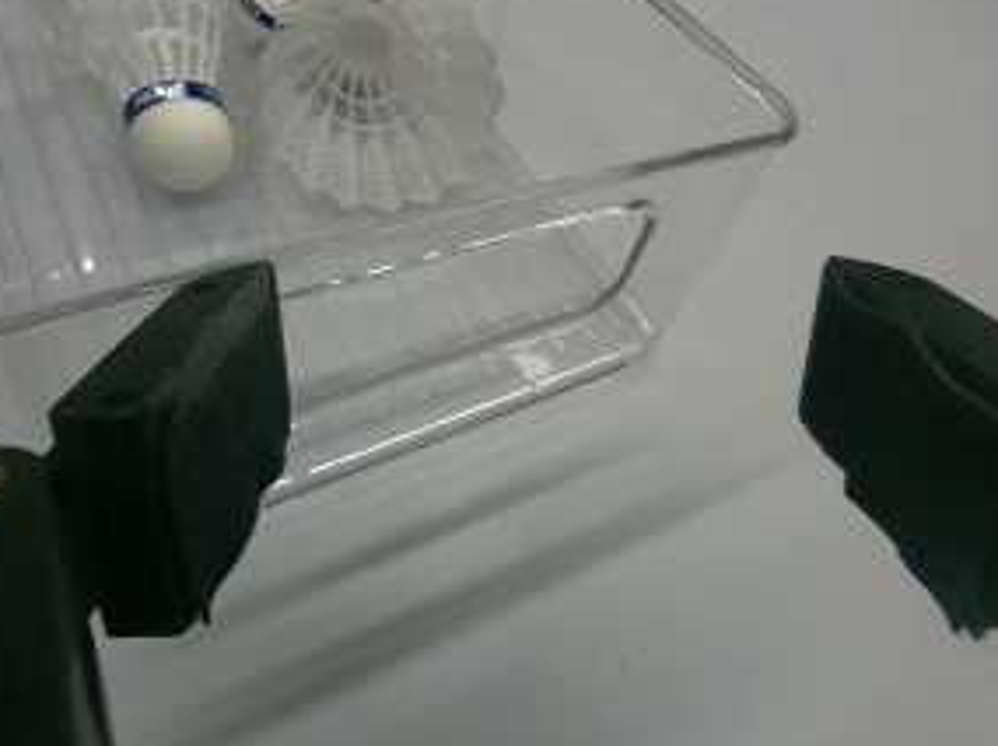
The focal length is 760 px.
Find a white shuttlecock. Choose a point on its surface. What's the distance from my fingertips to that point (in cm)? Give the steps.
Where the fingertips would meet: pixel (527, 306), depth ≈ 10.8 cm
White shuttlecock: pixel (383, 99), depth ≈ 24.2 cm
Forward = object depth − fingertip depth = 24.2 − 10.8 = 13.4 cm
Right of the fingertips ≈ -4.0 cm
Down from the fingertips ≈ -7.2 cm
Straight-line distance = √(forward² + right² + down²) = √(13.4² + (-4.0)² + (-7.2)²) = 15.7 cm
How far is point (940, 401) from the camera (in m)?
0.08
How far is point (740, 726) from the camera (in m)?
0.15
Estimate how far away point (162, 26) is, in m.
0.20
